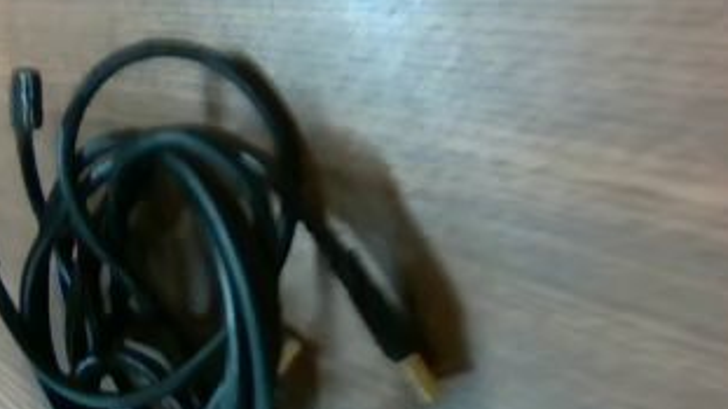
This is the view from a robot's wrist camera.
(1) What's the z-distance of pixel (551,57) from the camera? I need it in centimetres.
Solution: 16.8 centimetres.
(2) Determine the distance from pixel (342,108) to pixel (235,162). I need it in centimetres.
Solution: 3.2 centimetres.
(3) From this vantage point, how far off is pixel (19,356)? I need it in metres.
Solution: 0.319 metres.
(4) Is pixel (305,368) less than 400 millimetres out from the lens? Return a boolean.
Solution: True
